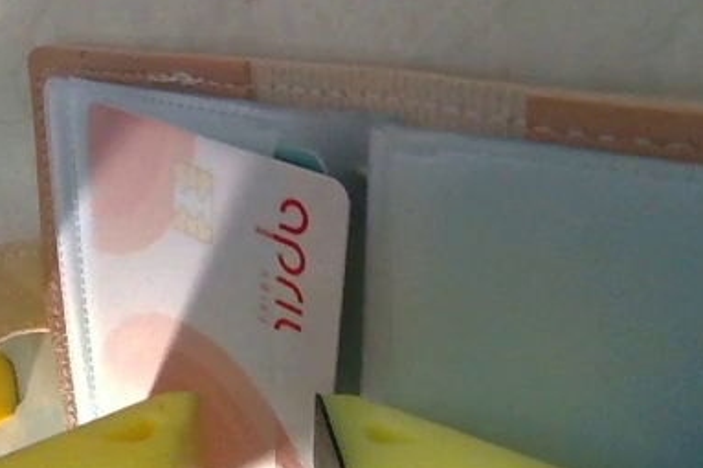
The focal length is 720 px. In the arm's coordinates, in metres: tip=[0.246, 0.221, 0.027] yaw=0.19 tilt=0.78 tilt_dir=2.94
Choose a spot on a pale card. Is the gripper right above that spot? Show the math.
Pale card: pixel (221, 248)
Spot straight below the gripper: (285, 414)
Offset right in the image ~ -0.011 m
Offset up in the image ~ 0.021 m
Image right, in the arm's axes = (cos(yaw), sin(yaw)) = (cos(0.19), sin(0.19)) = (0.982, 0.189)
Image up, in the arm's axes = (-sin(yaw), cos(yaw)) = (-0.189, 0.982)
Move = offset right * image right + offset up * image up = -0.011 * (0.982, 0.189) + 0.021 * (-0.189, 0.982) = (-0.015, 0.019) m
Target = tip + move = (0.246, 0.221) + (-0.015, 0.019) = (0.231, 0.240) m
Distance to move = sqrt((-0.015)**2 + 0.019**2) = 0.024 m
Lined up (within 0.02 m)? 0.024 >= 0.02, so no
